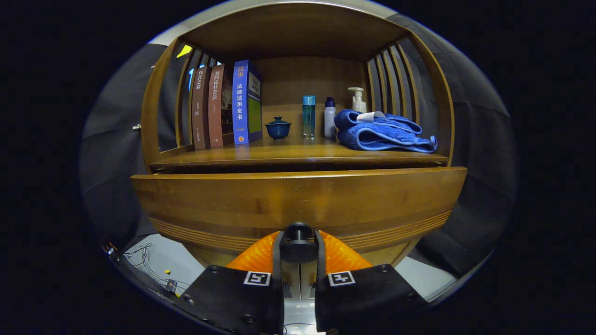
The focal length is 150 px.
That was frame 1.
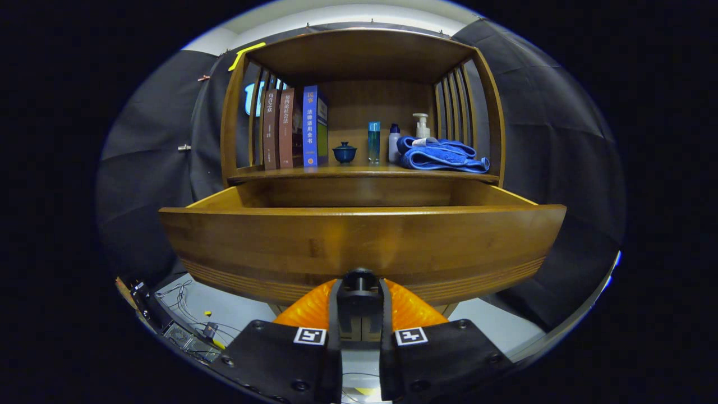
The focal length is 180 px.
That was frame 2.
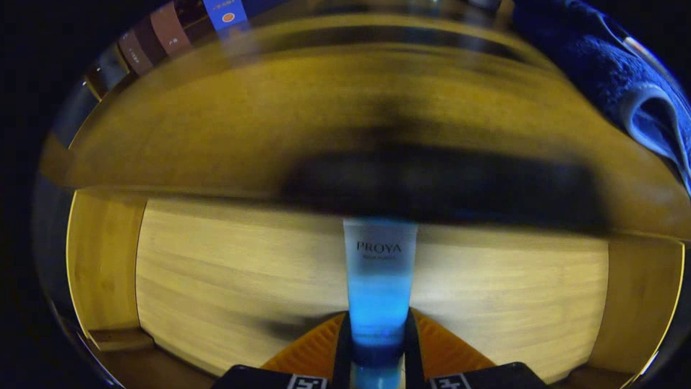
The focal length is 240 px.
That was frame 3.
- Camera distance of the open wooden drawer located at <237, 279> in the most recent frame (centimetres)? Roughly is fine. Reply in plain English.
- It's 15 cm away.
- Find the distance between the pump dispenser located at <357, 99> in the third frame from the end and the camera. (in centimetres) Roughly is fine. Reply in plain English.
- About 38 cm.
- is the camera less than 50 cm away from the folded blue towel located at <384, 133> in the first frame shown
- Yes.
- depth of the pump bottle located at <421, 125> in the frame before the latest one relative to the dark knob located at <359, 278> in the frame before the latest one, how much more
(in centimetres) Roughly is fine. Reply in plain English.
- The pump bottle located at <421, 125> in the frame before the latest one is 35 cm farther back.
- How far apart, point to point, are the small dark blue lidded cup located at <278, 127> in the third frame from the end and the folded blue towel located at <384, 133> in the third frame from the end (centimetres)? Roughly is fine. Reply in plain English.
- About 27 cm apart.
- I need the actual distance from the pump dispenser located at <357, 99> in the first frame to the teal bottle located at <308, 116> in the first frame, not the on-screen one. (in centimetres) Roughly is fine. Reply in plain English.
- I'd say 16 cm.
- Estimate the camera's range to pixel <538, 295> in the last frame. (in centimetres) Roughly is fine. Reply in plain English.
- Approximately 11 cm.
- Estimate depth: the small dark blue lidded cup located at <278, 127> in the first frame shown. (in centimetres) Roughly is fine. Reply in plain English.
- 39 cm.
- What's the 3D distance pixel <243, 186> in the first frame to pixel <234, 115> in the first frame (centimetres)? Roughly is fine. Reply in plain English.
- Just about 29 cm.
